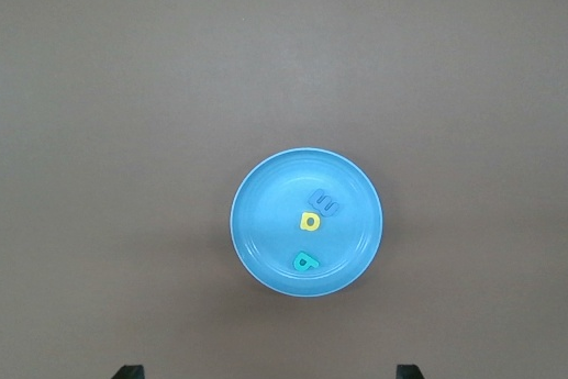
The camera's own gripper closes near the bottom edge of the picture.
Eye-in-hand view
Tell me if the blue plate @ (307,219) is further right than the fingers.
yes
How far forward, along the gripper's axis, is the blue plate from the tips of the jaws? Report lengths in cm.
about 41.0cm
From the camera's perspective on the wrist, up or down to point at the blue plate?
up
